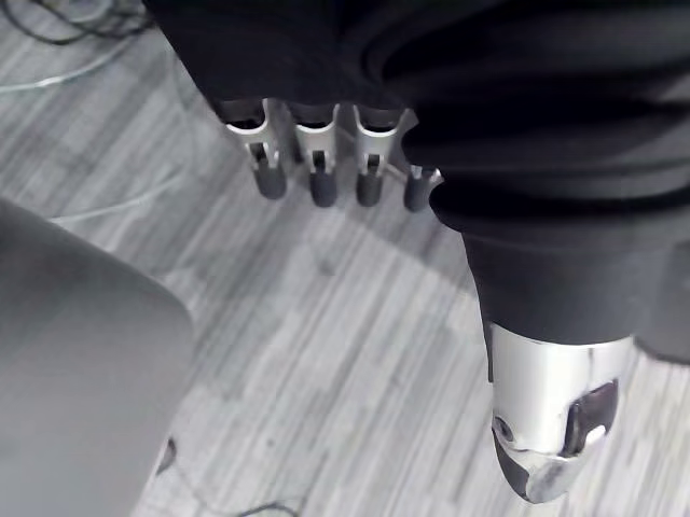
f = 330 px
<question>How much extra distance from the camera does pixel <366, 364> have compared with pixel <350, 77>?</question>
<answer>0.562 m.</answer>
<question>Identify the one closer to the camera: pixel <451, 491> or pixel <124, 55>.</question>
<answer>Pixel <124, 55>.</answer>
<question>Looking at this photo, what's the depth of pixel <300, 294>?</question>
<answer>0.598 m.</answer>
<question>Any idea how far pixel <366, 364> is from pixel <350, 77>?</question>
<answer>0.607 m.</answer>
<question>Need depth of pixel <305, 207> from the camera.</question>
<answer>0.609 m.</answer>
